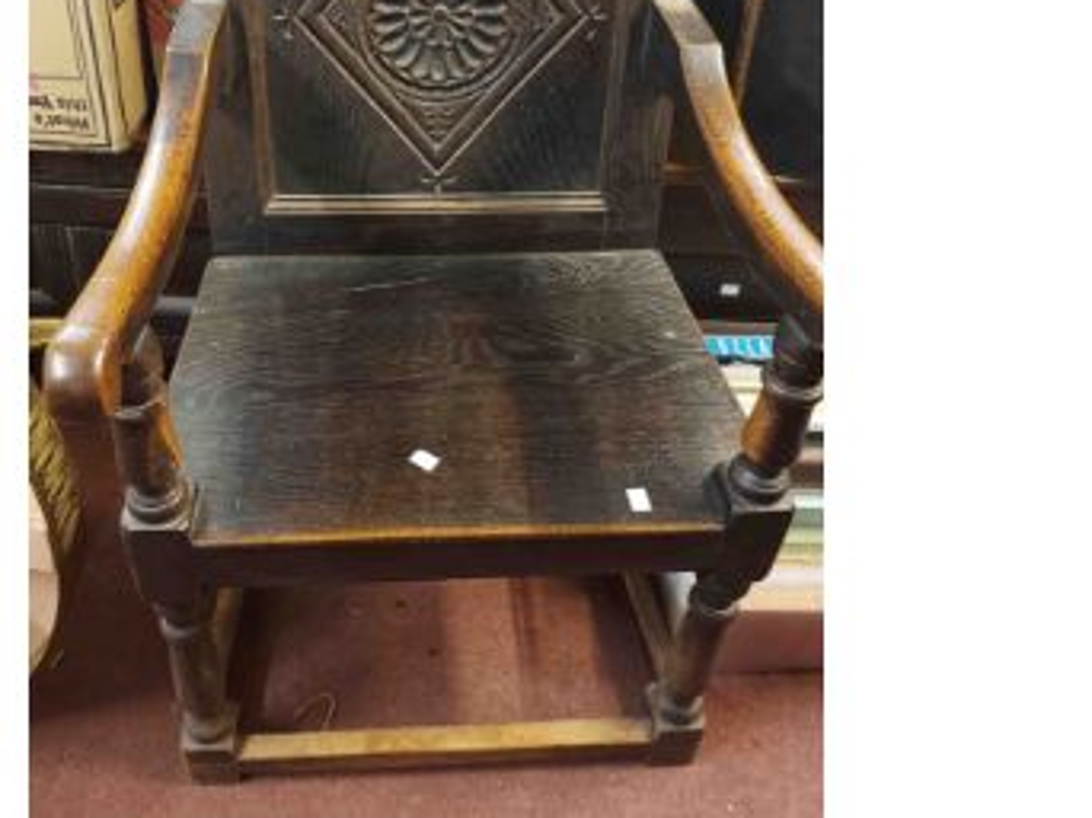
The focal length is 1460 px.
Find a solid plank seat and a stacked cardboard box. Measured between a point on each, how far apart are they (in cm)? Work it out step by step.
Solid plank seat: at (448, 394), depth ≈ 137.1 cm
Stacked cardboard box: at (81, 7), depth ≈ 163.1 cm
Offset across the image ≈ 57.0 cm
Depth offset = 163.1 − 137.1 = 26.0 cm
Straight-line distance = √(offset across the image² + depth offset²) = √(57.0² + 26.0²) = 62.6 cm
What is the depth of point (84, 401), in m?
1.027
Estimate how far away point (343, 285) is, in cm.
149.7
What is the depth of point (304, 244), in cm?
152.6
